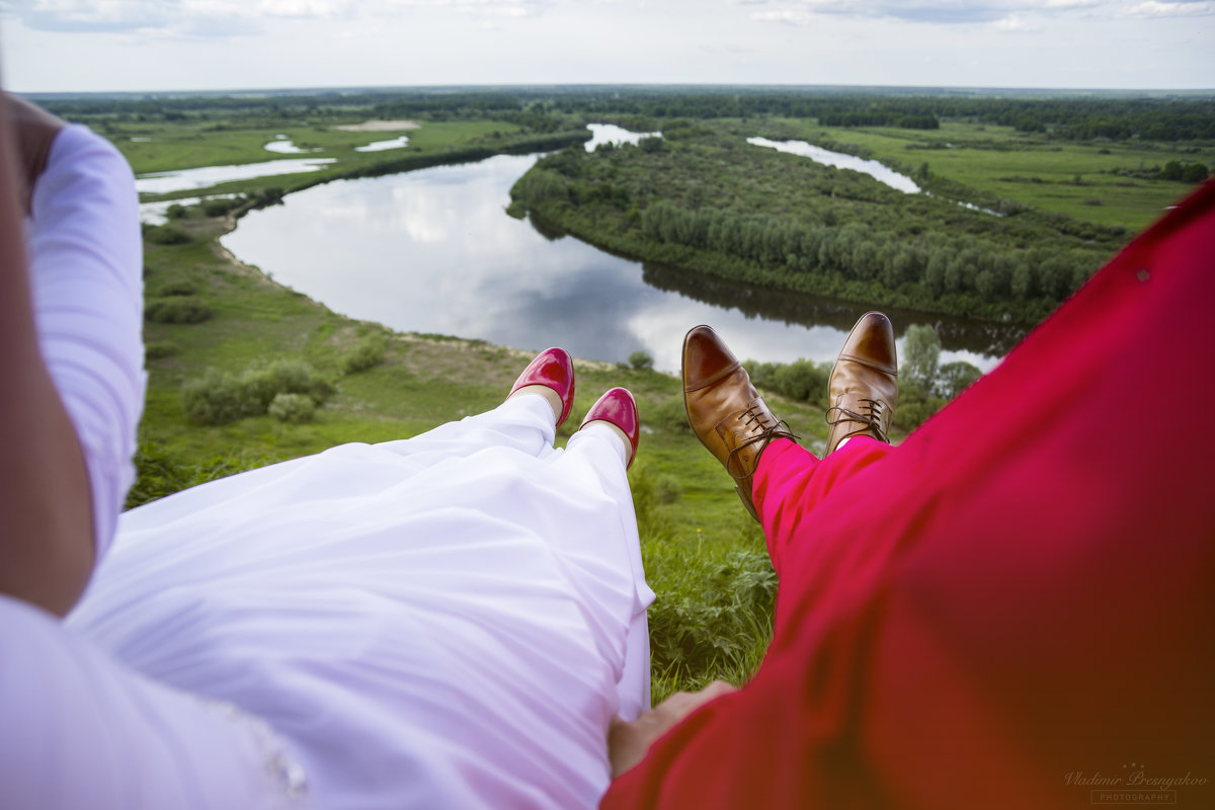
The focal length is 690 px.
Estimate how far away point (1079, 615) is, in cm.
46.1
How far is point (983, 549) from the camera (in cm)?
46.8
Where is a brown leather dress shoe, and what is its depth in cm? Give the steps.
Position in the image: (727, 409)
Edges: (695, 329), (758, 518)
Span in the image = sqrt((758 - 695)^2 + (518 - 329)^2) = 199 px
True span ≈ 25.3 cm
Depth = focal length * true span / span in the image = 690 * 25.3 / 199 = 87.7 cm
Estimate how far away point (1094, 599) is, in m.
0.460
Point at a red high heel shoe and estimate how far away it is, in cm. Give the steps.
Position in the image: (551, 377)
Edges: (536, 354), (571, 405)
Span in the image = sqrt((571 - 536)^2 + (405 - 354)^2) = 62 px
True span ≈ 8.4 cm
Depth = focal length * true span / span in the image = 690 * 8.4 / 62 = 93.5 cm
